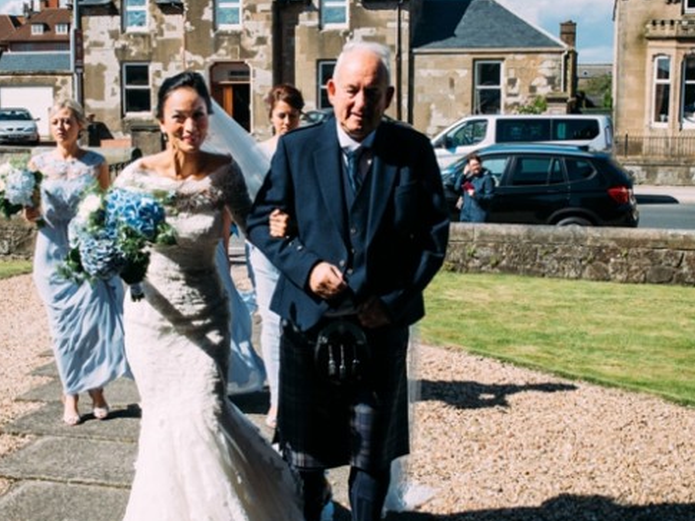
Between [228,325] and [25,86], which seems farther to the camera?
[25,86]

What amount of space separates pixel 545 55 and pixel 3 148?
795 inches

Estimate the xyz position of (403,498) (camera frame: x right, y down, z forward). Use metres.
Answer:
(0.31, 1.32, 5.58)

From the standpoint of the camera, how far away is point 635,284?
13.4 meters

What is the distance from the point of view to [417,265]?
4457 millimetres

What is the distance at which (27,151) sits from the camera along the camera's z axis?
1324 inches

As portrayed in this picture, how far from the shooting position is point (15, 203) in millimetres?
7039

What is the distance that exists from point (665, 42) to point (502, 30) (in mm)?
6655

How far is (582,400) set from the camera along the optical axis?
802cm

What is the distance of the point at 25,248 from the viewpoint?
15268mm

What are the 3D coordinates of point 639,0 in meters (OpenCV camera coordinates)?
(10.31, -9.19, 36.24)

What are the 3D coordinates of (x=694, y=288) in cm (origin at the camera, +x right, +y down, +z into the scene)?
(443, 36, 1311)

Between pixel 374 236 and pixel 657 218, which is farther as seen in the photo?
pixel 657 218

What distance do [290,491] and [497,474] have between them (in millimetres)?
1886

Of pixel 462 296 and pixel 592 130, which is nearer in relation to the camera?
pixel 462 296

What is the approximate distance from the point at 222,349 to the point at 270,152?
2.07 m

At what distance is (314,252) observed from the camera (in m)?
4.45

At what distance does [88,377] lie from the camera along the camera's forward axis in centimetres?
721

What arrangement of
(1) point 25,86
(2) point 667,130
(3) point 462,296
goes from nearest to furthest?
(3) point 462,296
(2) point 667,130
(1) point 25,86

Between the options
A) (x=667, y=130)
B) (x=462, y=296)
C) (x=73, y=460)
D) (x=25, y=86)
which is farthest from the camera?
(x=25, y=86)

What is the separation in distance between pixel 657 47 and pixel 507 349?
1135 inches

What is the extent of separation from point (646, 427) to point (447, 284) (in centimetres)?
619

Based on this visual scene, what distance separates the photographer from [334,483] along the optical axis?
606 cm
